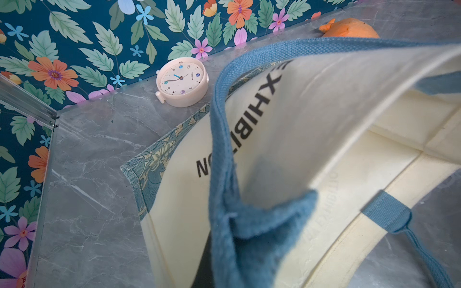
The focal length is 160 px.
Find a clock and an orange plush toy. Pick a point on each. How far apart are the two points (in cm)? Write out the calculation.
Clock: pixel (183, 80), depth ≈ 39.8 cm
Orange plush toy: pixel (349, 27), depth ≈ 31.3 cm
Gap in the image plane ≈ 35.1 cm
Depth gap = 39.8 - 31.3 = 8.5 cm
Total distance = sqrt(gap in the image plane^2 + depth gap^2) = sqrt(35.1^2 + 8.5^2) = 36.1 cm
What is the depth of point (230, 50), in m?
0.478
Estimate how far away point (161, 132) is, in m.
0.382
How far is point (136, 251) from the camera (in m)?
0.282
